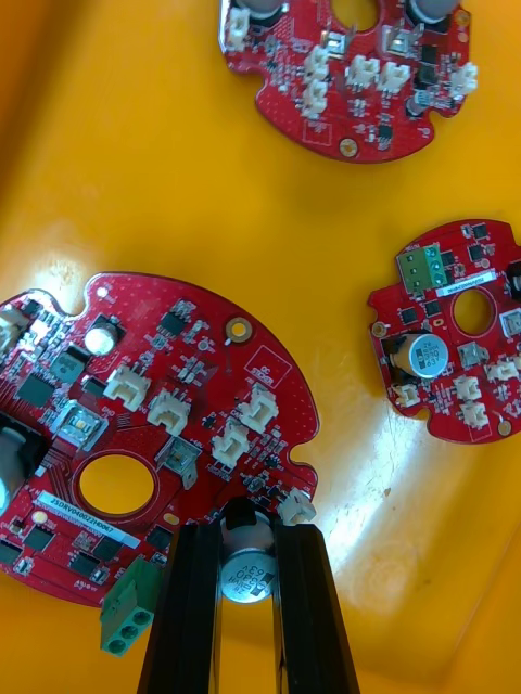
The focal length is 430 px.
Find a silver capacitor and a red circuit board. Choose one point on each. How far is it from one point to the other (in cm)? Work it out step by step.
Silver capacitor: pixel (426, 355), depth ≈ 15.1 cm
Red circuit board: pixel (352, 124), depth ≈ 14.3 cm
Gap across the image ≈ 8.3 cm
Depth gap = 15.1 − 14.3 = 0.8 cm
Straight-line distance = √(gap across the image² + depth gap²) = √(8.3² + 0.8²) = 8.3 cm
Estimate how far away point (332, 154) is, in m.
0.141
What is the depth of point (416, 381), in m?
0.160
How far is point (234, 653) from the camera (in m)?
0.179
